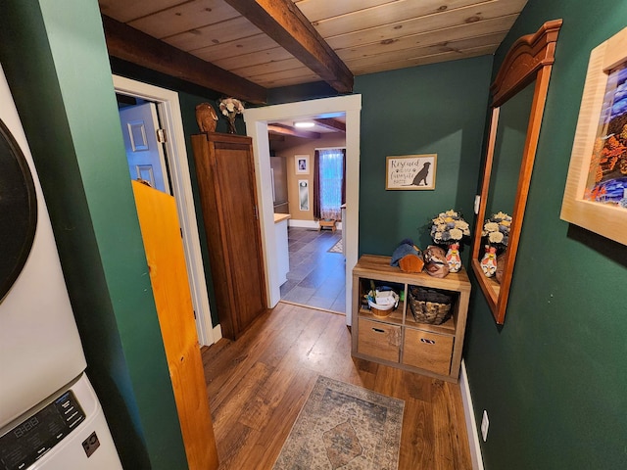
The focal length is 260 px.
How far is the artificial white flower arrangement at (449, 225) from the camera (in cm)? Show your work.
Endpoints: (430, 227), (469, 227)
Real span ≈ 27.8 cm
Span in pixels = 469 - 430 = 39 px
Distance from the camera = focal length * real span / span in pixels = 260 * 27.8 / 39 = 185.3 cm
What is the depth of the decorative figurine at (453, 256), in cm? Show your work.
Endpoints: (451, 244), (455, 273)
Real span ≈ 20.7 cm
Span in pixels = sqrt((455 - 451)^2 + (273 - 244)^2) = 29 px
Distance from the camera = focal length * real span / span in pixels = 260 * 20.7 / 29 = 185.6 cm
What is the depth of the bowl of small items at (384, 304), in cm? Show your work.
Endpoints: (366, 299), (399, 299)
Real span ≈ 25.1 cm
Span in pixels = 399 - 366 = 33 px
Distance from the camera = focal length * real span / span in pixels = 260 * 25.1 / 33 = 197.8 cm
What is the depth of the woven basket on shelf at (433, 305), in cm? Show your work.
Endpoints: (408, 303), (453, 303)
Real span ≈ 31.4 cm
Span in pixels = 453 - 408 = 45 px
Distance from the camera = focal length * real span / span in pixels = 260 * 31.4 / 45 = 181.4 cm
